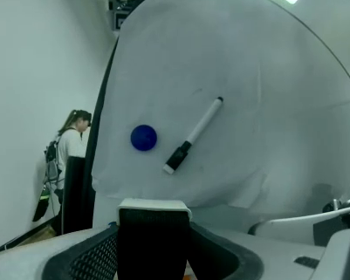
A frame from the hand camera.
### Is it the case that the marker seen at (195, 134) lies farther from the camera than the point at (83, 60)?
no

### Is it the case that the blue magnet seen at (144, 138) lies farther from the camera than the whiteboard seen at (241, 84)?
no

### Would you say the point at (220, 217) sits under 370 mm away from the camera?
yes

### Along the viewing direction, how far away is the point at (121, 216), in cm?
Looks like 7.4 cm.

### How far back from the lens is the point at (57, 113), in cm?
It's roughly 123.8 cm from the lens.

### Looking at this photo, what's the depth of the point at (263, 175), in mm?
Close to 173 mm.

